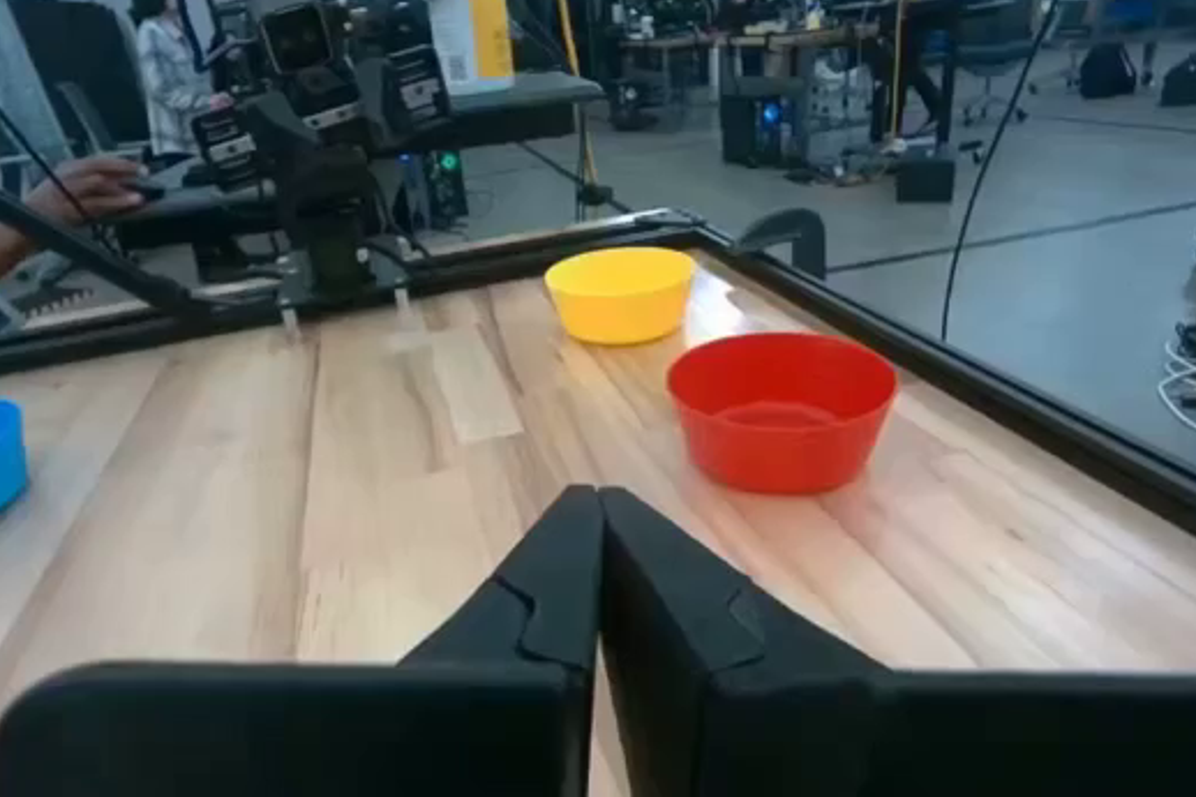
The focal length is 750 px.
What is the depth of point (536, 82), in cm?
111.1
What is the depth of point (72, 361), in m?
0.693
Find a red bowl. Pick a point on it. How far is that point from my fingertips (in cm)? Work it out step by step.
Where the fingertips would meet: at (608, 512), depth ≈ 10.9 cm
Red bowl: at (781, 393), depth ≈ 44.7 cm
Forward = object depth - fingertip depth = 44.7 - 10.9 = 33.8 cm
Right of the fingertips ≈ 13.6 cm
Down from the fingertips ≈ -1.3 cm
Distance = sqrt(forward^2 + right^2 + down^2) = sqrt(33.8^2 + 13.6^2 + (-1.3)^2) = 36.5 cm
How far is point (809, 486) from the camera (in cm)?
37.9
